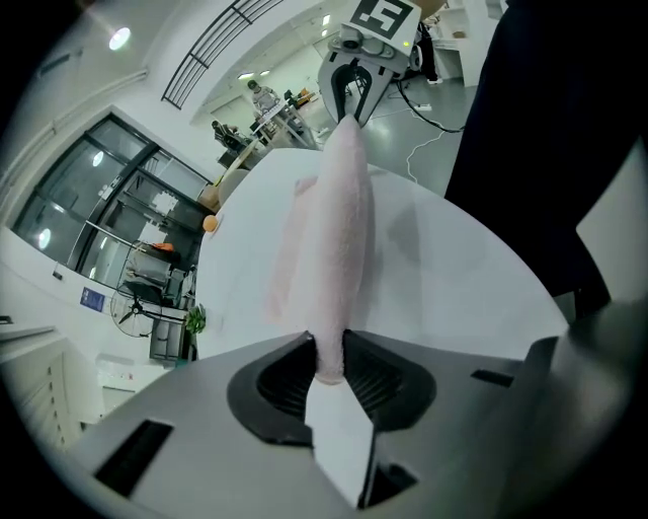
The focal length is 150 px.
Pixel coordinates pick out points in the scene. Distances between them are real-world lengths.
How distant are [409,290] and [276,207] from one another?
35.1 cm

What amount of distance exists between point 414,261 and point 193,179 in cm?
515.8

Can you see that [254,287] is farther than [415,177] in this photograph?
No

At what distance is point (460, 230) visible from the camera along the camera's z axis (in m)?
0.147

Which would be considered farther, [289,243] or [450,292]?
[289,243]

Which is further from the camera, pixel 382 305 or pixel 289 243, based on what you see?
pixel 289 243

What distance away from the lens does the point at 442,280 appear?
142 mm

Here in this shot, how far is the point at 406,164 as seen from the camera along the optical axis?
1081 millimetres

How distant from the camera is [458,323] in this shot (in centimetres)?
11.9

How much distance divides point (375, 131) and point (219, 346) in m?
2.250

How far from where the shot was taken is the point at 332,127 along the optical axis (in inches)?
83.96

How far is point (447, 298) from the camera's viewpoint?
133 millimetres

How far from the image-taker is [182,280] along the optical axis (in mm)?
2524

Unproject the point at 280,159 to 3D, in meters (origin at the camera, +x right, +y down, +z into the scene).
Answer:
(-0.166, -0.377, 0.510)

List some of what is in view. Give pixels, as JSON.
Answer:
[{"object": "towel", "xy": [340, 233]}]

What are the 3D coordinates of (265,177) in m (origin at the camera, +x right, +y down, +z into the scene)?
(-0.219, -0.301, 0.510)

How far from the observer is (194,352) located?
58.8cm

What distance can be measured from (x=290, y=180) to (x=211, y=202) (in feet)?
13.182
